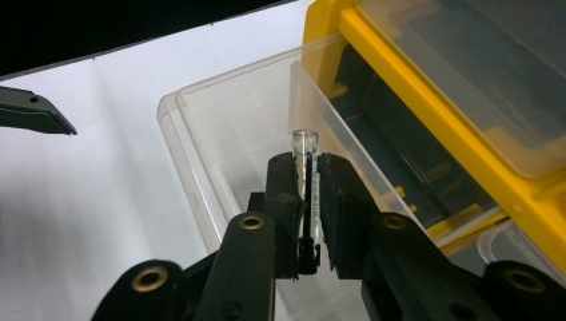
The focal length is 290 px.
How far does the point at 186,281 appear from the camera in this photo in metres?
0.061

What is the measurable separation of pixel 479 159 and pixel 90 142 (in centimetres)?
27.6

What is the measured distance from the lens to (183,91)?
0.475ft

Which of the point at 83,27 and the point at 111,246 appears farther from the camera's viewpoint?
the point at 83,27

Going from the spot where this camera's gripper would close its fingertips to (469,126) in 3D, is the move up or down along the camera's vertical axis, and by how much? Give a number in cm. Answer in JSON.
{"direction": "up", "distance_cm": 2.0}

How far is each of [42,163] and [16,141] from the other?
0.036 meters

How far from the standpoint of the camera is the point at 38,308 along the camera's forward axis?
7.23 inches

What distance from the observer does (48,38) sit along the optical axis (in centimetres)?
34.4

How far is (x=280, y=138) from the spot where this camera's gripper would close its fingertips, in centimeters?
11.2

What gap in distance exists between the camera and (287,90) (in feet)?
0.589

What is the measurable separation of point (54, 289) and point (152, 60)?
216mm

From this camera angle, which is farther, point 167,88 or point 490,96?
point 167,88

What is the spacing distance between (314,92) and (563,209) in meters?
0.110

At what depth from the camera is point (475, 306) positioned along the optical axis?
1.84 inches

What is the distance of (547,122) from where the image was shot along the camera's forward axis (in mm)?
91

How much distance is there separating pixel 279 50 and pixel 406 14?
0.203m

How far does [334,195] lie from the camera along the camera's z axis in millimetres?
78

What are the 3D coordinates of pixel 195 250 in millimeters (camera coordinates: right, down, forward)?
(-61, 64, 204)

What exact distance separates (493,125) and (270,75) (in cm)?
10.7

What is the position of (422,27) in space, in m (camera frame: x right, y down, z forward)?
(0.058, -0.055, 0.120)

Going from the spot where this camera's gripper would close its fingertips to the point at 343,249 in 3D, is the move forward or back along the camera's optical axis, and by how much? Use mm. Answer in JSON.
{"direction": "back", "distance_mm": 36}

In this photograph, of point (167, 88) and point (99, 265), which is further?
point (167, 88)

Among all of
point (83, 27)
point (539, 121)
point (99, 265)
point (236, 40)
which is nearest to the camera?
point (539, 121)

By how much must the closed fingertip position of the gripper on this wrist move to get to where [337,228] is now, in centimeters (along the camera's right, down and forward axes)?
(0.5, 1.1, -3.6)

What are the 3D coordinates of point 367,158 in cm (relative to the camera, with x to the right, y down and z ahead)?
(3.9, -0.1, 13.1)

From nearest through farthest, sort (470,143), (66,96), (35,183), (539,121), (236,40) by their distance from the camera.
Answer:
(539,121), (470,143), (35,183), (66,96), (236,40)

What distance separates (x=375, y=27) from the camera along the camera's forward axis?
141mm
